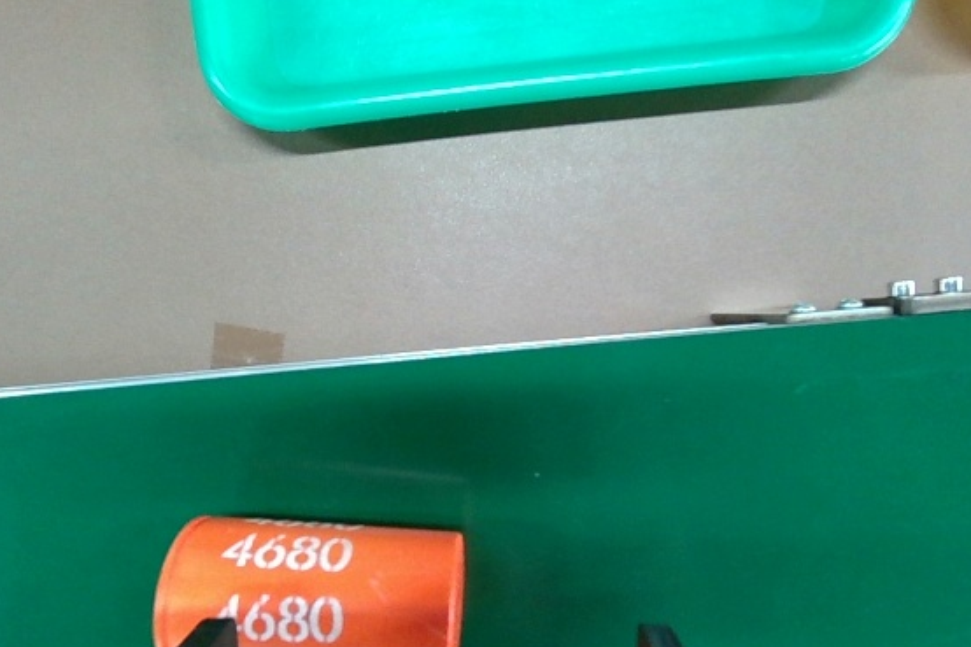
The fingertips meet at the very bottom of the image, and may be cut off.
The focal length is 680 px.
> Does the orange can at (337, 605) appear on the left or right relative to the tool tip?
left
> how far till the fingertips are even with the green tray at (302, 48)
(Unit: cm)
12.0 centimetres
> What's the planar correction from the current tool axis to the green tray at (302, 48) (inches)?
2.4 inches left / 7.1 inches up
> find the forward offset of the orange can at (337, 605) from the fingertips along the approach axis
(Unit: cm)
1.9 centimetres
